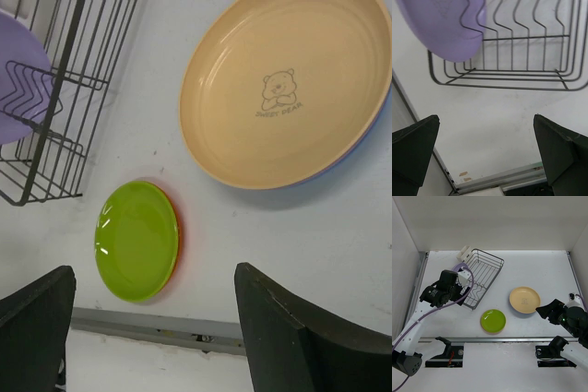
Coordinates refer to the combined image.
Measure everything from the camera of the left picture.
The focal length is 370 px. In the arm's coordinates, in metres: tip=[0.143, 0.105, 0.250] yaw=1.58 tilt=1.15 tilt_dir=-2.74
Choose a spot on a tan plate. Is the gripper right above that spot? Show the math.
Tan plate: at (285, 93)
Going straight down, the gripper lands at: (331, 269)
Error right in the picture: about -0.022 m
Error up in the picture: about 0.164 m
Picture right, in the arm's axes = (cos(yaw), sin(yaw)) = (cos(1.58), sin(1.58)) = (-0.009, 1.000)
Picture up, in the arm's axes = (-sin(yaw), cos(yaw)) = (-1.000, -0.009)
Move = error right * picture right + error up * picture up = -0.022 * (-0.009, 1.000) + 0.164 * (-1.000, -0.009) = (-0.164, -0.023) m
Target = tip + move = (0.143, 0.105) + (-0.164, -0.023) = (-0.021, 0.082) m
Length of the move = sqrt((-0.164)^2 + (-0.023)^2) = 0.166 m
Lined up (within 0.02 m)? 0.166 >= 0.02, so no
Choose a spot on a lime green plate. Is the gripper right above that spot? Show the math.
Lime green plate: at (137, 239)
Going straight down, the gripper lands at: (331, 269)
Error right in the picture: about -0.234 m
Error up in the picture: about 0.042 m
Picture right, in the arm's axes = (cos(yaw), sin(yaw)) = (cos(1.58), sin(1.58)) = (-0.009, 1.000)
Picture up, in the arm's axes = (-sin(yaw), cos(yaw)) = (-1.000, -0.009)
Move = error right * picture right + error up * picture up = -0.234 * (-0.009, 1.000) + 0.042 * (-1.000, -0.009) = (-0.040, -0.234) m
Target = tip + move = (0.143, 0.105) + (-0.040, -0.234) = (0.103, -0.129) m
Length of the move = sqrt((-0.040)^2 + (-0.234)^2) = 0.237 m
Lined up (within 0.02 m)? 0.237 >= 0.02, so no
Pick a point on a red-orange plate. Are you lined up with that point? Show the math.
Red-orange plate: at (175, 244)
Going straight down, the gripper lands at: (331, 269)
Error right in the picture: about -0.165 m
Error up in the picture: about 0.033 m
Picture right, in the arm's axes = (cos(yaw), sin(yaw)) = (cos(1.58), sin(1.58)) = (-0.009, 1.000)
Picture up, in the arm's axes = (-sin(yaw), cos(yaw)) = (-1.000, -0.009)
Move = error right * picture right + error up * picture up = -0.165 * (-0.009, 1.000) + 0.033 * (-1.000, -0.009) = (-0.032, -0.165) m
Target = tip + move = (0.143, 0.105) + (-0.032, -0.165) = (0.111, -0.060) m
Length of the move = sqrt((-0.032)^2 + (-0.165)^2) = 0.168 m
Lined up (within 0.02 m)? 0.168 >= 0.02, so no
